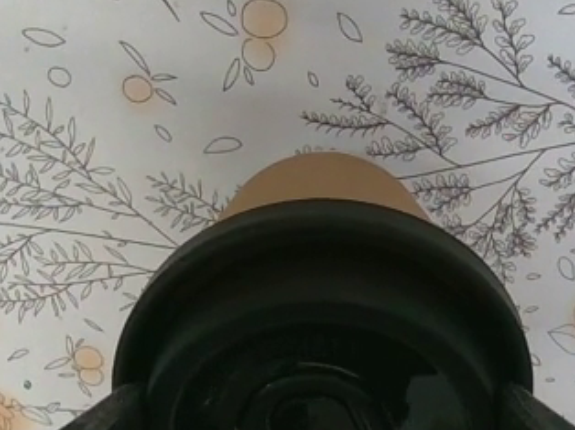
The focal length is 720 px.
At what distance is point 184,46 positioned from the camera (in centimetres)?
21.5

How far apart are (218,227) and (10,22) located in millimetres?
109

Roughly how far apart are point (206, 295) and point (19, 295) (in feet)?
0.43

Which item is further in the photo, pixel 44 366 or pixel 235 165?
pixel 44 366

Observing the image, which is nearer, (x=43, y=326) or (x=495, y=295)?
(x=495, y=295)

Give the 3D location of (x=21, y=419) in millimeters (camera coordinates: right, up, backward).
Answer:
(-99, -76, -265)

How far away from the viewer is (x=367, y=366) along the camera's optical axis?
13.6 centimetres

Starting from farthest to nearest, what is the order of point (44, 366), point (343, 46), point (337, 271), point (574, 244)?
1. point (44, 366)
2. point (574, 244)
3. point (343, 46)
4. point (337, 271)

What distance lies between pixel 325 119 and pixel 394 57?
0.03m

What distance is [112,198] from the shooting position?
0.762ft

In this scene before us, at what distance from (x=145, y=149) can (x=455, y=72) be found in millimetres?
95

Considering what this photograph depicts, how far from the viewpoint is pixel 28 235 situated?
0.24 m

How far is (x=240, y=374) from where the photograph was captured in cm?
13.8

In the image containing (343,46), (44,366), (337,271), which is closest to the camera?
(337,271)

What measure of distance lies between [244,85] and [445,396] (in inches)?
4.64

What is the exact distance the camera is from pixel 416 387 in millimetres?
137

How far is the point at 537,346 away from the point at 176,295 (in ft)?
0.51

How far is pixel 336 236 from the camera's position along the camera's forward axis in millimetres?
139

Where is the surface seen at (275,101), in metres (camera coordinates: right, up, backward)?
(-0.003, 0.033, -0.220)

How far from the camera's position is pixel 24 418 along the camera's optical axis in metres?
0.26

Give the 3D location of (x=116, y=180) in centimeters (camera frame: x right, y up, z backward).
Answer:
(-5.3, 1.0, -23.0)

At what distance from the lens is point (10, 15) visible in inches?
8.39

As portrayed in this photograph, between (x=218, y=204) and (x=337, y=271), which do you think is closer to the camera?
(x=337, y=271)
